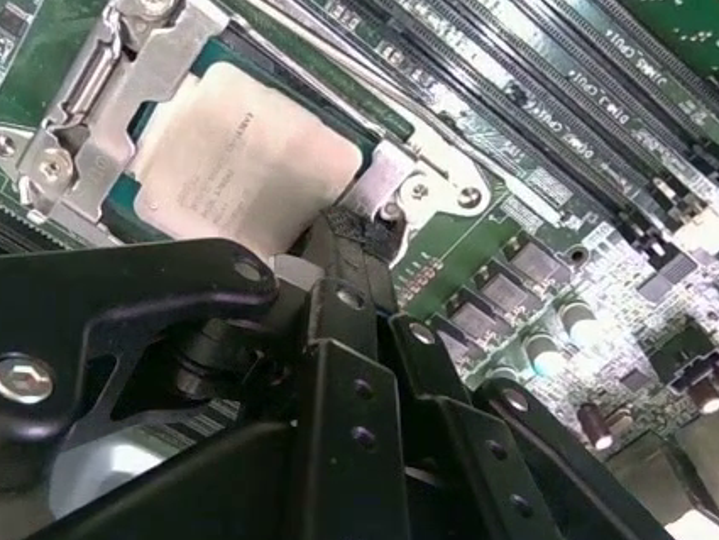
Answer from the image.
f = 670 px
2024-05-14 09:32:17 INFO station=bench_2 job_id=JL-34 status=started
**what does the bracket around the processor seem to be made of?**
it looks like it's made of metal.

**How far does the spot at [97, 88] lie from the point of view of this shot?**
14.0 centimetres

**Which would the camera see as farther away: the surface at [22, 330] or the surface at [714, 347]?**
The surface at [714, 347]

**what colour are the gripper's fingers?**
the gripper's fingers are black.

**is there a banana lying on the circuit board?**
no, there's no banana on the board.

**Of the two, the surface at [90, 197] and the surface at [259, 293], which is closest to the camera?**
The surface at [259, 293]

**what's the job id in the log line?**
it's JL-34

